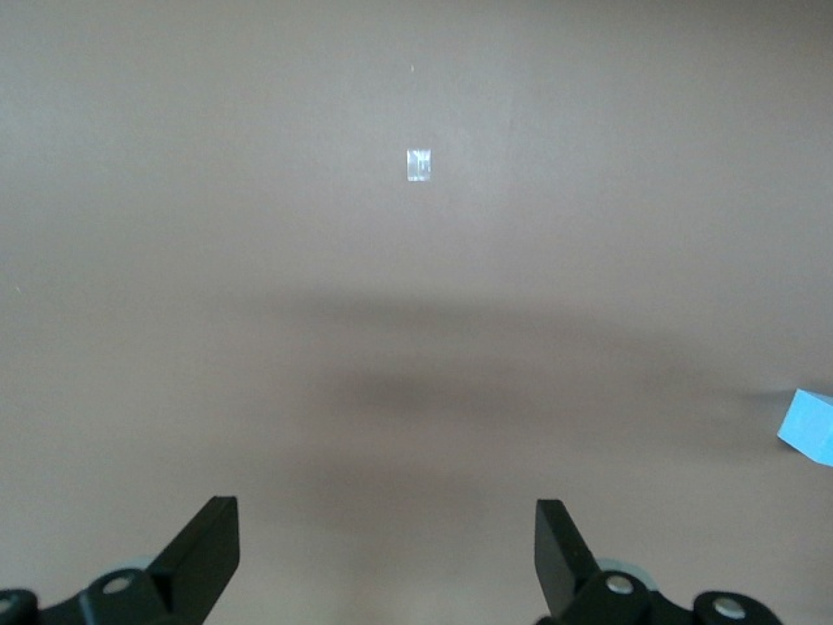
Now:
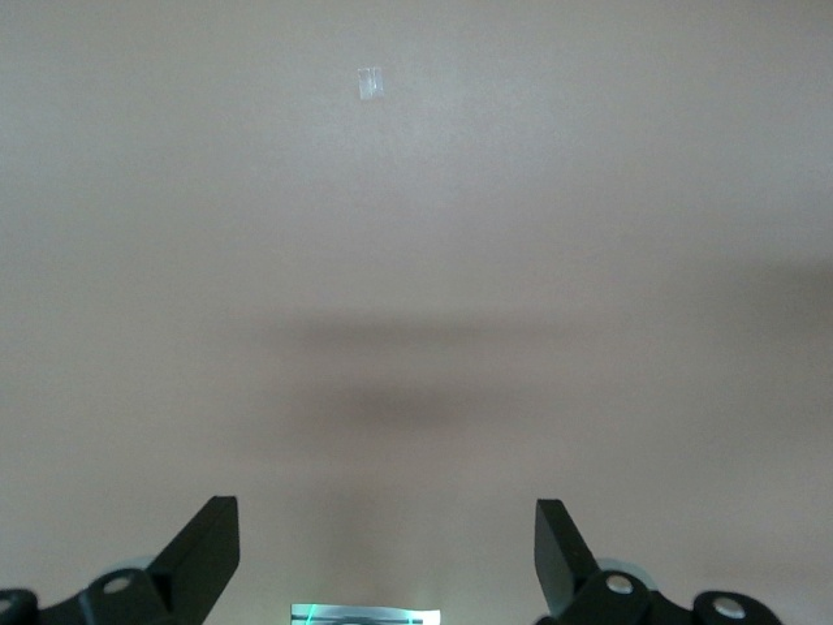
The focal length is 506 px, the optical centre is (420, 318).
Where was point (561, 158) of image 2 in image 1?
[602, 252]
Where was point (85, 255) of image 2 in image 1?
[122, 305]
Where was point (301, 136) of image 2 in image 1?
[345, 209]
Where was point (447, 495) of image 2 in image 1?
[457, 566]
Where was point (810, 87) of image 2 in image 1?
out of view
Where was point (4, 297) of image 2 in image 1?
[40, 337]
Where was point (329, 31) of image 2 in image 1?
[383, 111]
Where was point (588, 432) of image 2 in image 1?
[604, 519]
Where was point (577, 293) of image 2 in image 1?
[605, 384]
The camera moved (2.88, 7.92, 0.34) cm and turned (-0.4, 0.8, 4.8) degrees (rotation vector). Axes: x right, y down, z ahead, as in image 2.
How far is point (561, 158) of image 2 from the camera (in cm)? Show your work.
Match in image 1: (602, 252)
Lens distortion: small
With the camera's turn undone = (602, 252) rotated by (0.4, -0.8, -4.8) degrees = (588, 234)
Shift in y = 234 - 158 = 76 px
Pixels from centre = 234 - 318 = -84 px
Depth = (focal length * move down - pixels from centre * move ahead) / shift = (506 * 7.92 - (-84) * 0.34) / 76 = (4007.52 - (-28.56)) / 76 = 4036.08 / 76 = 53.1 cm
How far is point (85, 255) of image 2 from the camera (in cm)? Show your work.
Match in image 1: (122, 305)
Lens distortion: small
With the camera's turn undone = (122, 305) rotated by (0.4, -0.8, -4.8) degrees = (112, 327)
Shift in y = 327 - 255 = 72 px
Pixels from centre = 327 - 318 = 9 px
Depth = (focal length * move down - pixels from centre * move ahead) / shift = (506 * 7.92 - 9 * 0.34) / 72 = (4007.52 - 3.06) / 72 = 4004.46 / 72 = 55.6 cm
